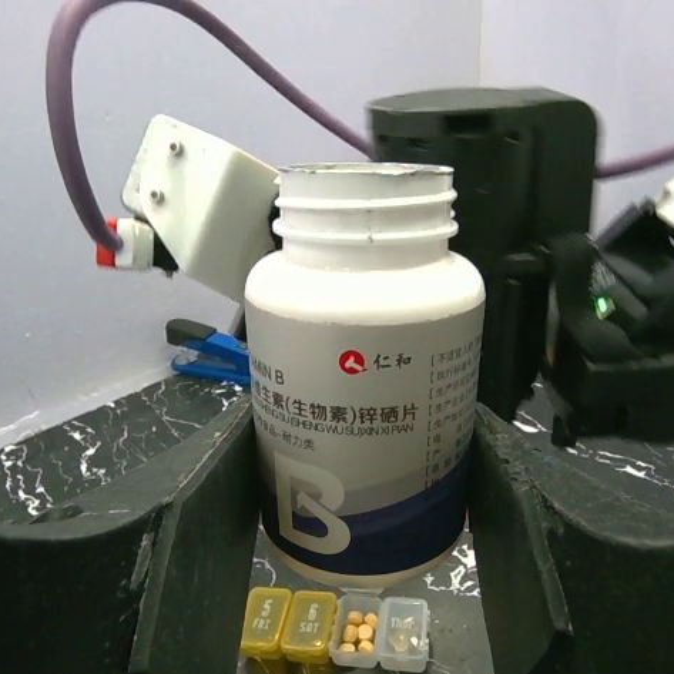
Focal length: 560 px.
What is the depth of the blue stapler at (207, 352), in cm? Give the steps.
True size ~ 6.1 cm
Opposite edges: (203, 378), (213, 327)
Size in pixels = sqrt((213 - 203)**2 + (378 - 327)**2) = 52 px
Distance from the camera = focal length * true size / size in pixels = 560 * 6.1 / 52 = 65.7 cm
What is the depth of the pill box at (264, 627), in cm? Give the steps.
True size ~ 4.1 cm
Opposite edges: (259, 657), (272, 587)
Size in pixels = sqrt((272 - 259)**2 + (657 - 587)**2) = 71 px
Distance from the camera = focal length * true size / size in pixels = 560 * 4.1 / 71 = 32.3 cm
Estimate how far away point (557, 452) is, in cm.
48.5
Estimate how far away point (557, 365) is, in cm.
19.8
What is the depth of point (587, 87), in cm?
75.5
